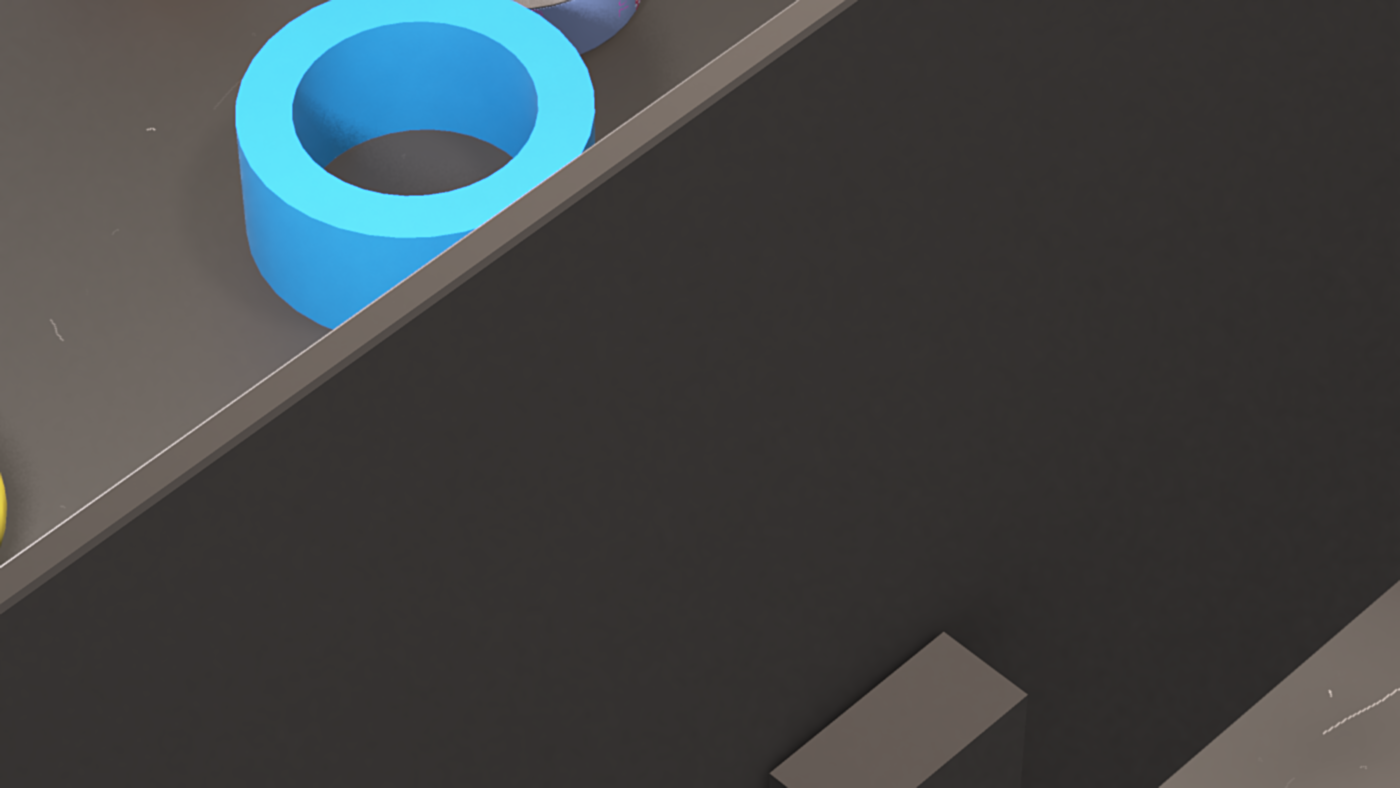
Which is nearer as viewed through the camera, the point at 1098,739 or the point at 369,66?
the point at 1098,739

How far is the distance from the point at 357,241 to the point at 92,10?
18.0 cm

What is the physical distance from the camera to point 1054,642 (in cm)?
114.8

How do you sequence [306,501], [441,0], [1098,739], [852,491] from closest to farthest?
[306,501] → [852,491] → [1098,739] → [441,0]

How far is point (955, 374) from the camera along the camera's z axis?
1.036 meters

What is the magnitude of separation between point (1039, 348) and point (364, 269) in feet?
1.587

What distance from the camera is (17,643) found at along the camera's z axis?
83.3cm

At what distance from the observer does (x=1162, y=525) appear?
3.796 ft

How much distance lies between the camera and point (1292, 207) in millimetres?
1114

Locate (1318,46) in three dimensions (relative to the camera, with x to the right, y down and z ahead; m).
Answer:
(0.134, -0.075, 1.078)

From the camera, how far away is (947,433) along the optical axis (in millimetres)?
1048

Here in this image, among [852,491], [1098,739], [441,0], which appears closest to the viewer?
[852,491]

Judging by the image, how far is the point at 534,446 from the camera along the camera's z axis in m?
0.924

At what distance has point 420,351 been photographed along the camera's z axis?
87.6 cm

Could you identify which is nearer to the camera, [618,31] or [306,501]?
[306,501]

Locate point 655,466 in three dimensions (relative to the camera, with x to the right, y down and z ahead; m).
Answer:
(-0.009, 0.014, 0.962)

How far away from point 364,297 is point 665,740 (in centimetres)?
50.8

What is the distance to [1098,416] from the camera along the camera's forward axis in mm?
1098

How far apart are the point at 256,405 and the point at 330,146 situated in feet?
2.396

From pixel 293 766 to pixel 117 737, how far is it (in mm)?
58

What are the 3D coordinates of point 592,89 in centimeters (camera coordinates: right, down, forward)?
(-3.3, -9.4, 153.7)

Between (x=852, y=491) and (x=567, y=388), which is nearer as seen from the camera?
(x=567, y=388)

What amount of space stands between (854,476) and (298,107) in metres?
0.551
